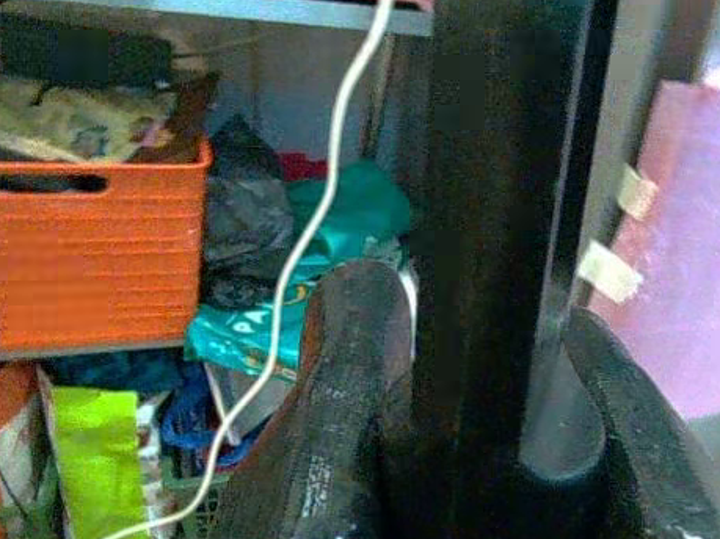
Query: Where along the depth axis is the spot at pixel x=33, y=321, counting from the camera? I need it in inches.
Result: 26.2
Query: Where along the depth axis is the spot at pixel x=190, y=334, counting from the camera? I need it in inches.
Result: 27.8
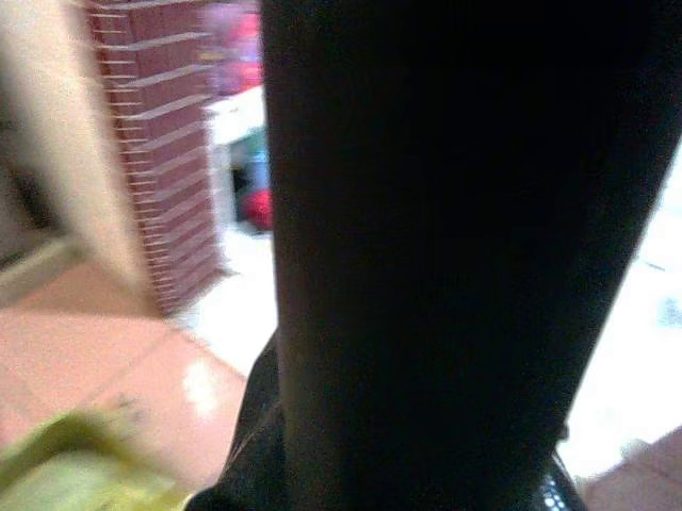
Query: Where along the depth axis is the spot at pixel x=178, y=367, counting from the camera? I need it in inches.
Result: 33.0
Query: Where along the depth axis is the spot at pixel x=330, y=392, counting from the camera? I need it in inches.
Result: 2.6
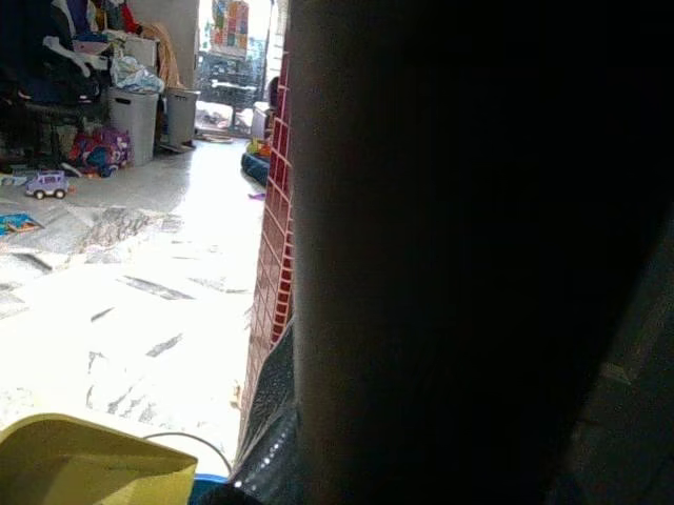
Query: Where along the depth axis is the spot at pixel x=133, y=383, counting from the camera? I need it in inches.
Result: 43.8
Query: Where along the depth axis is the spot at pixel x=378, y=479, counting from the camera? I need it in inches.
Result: 2.9
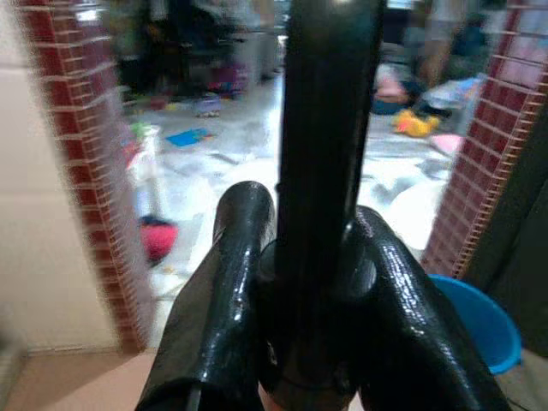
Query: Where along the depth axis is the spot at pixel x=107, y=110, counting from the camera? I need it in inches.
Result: 26.4
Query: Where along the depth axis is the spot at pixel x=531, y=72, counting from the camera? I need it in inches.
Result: 26.6
